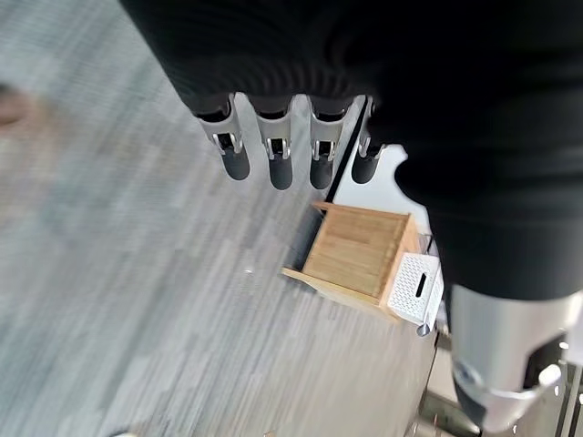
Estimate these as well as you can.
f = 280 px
Q1. Where along the depth axis is the spot at (506,349), counting from the camera (centimetres)? Number only.
A1. 9.2

Q2. the depth at the spot at (77,356) (centimetres)? Number only.
A2. 62.6

Q3. What's the distance from my viewpoint to the spot at (224,402) (centimetres)? Number only.
A3. 100.0

Q4. How far into the scene is the spot at (223,339), counting from the camera (centimetres)? Number only.
A4. 94.0

Q5. Say the depth of the spot at (569,309). In centimetres, please. Number only.
A5. 8.0

